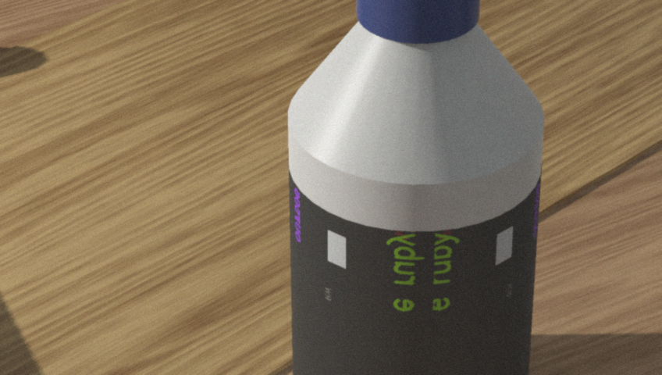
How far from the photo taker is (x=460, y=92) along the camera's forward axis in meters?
0.479

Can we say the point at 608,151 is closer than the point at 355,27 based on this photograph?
No

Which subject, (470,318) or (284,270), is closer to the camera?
(470,318)

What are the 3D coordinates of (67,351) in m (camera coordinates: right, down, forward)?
(-0.076, 0.047, 0.574)

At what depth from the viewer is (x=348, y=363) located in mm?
512

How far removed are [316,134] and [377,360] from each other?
2.43 inches

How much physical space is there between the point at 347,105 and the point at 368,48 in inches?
0.58

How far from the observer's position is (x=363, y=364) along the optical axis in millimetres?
510

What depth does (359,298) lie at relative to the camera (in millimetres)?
499

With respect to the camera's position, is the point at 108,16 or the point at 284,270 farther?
the point at 108,16

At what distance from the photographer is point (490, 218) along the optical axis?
0.488 meters

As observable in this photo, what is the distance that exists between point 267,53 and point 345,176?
9.58 inches

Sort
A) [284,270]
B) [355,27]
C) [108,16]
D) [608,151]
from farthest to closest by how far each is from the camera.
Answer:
[108,16] → [608,151] → [284,270] → [355,27]

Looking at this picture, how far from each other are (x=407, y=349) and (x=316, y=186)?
0.049m

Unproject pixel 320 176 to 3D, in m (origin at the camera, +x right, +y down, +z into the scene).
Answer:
(-0.003, -0.003, 0.488)

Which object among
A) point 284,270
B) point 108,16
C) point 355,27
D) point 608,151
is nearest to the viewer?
point 355,27

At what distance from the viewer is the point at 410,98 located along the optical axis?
477mm

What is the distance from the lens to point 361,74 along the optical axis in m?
0.482

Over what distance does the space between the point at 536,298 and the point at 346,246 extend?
0.121 m

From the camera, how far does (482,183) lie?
0.481 m

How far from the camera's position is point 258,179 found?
0.650 metres

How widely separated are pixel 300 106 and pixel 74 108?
20.6 centimetres

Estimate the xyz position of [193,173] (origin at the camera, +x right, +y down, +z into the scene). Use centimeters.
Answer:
(-4.5, -0.5, 65.3)
